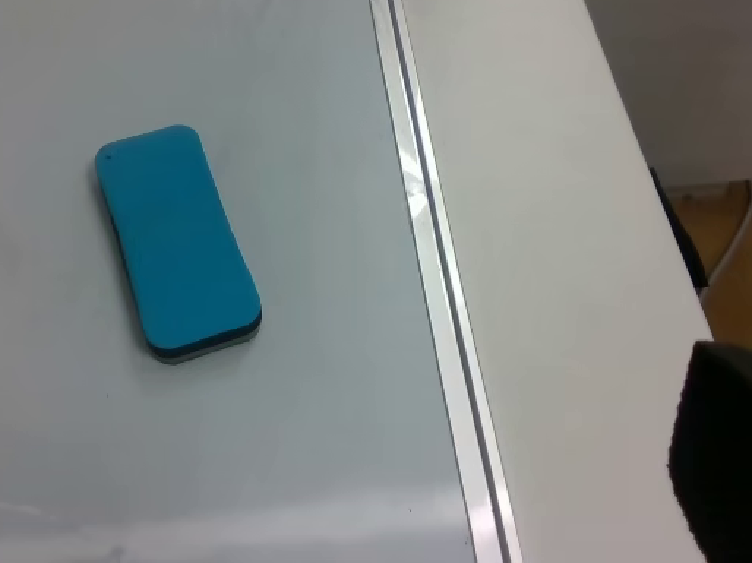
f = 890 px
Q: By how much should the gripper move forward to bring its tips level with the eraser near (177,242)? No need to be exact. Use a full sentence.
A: In the gripper's forward direction, the gap from the tips to the eraser near (177,242) measures 29 cm.
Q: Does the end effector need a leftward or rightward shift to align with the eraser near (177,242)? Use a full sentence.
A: Horizontally, the eraser near (177,242) is offset from the gripper to the left.
